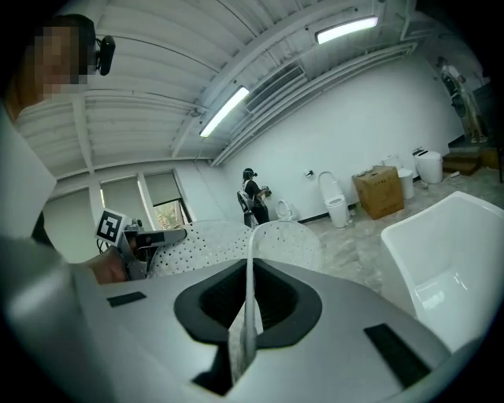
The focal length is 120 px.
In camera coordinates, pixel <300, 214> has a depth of 2.8 m.
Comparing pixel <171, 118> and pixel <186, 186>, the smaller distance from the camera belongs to pixel <171, 118>.
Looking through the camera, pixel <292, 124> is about 2.4 m away.
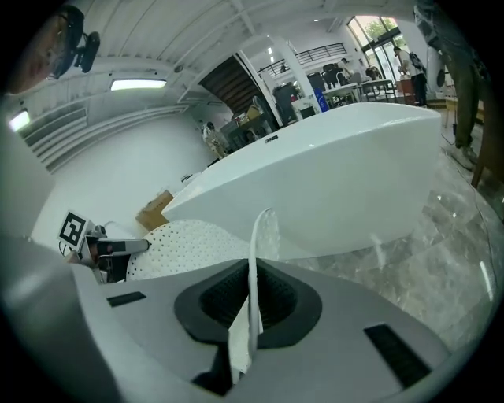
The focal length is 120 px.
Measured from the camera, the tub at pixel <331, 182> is 0.3 m away.
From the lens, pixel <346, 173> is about 0.3 m away.
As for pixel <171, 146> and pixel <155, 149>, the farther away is pixel <171, 146>.
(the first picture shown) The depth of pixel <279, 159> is 2.8 m.
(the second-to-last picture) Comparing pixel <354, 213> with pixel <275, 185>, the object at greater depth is pixel <275, 185>.
